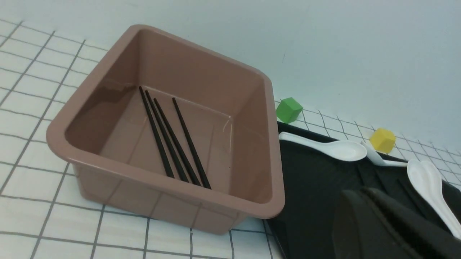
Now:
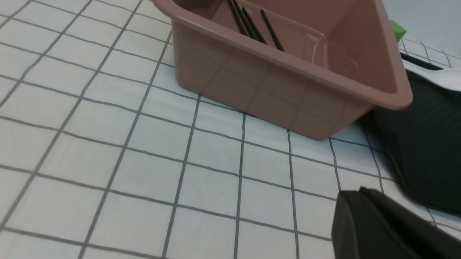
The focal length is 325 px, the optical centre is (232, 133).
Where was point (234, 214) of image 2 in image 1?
out of view
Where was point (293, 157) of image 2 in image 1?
[193, 258]
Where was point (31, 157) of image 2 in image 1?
out of view
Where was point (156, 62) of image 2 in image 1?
[61, 173]
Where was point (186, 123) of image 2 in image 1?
[89, 240]
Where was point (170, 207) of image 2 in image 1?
out of view
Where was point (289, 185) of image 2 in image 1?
out of view
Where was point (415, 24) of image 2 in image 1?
[312, 97]
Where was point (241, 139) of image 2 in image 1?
[143, 248]
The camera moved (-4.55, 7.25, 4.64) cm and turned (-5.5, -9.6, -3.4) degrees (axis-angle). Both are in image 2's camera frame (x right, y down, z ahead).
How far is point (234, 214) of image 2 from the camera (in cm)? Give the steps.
In image 1: out of view, so can't triangulate
Depth ≈ 24.2 cm
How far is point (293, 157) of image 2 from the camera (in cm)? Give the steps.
In image 1: (193, 258)
Lens distortion: small
Corrected for the turn = (193, 258) rotated by (5.5, 9.6, 3.4) degrees = (242, 222)
Disparity in y = 222 - 157 = 65 px
Pixels from centre = 222 - 133 = 89 px
Depth = (focal length · move down - pixels from centre · move ahead) / disparity = (325 · 7.25 - 89 · 4.64) / 65 = (2356.25 - 412.96) / 65 = 1943.29 / 65 = 29.9 cm
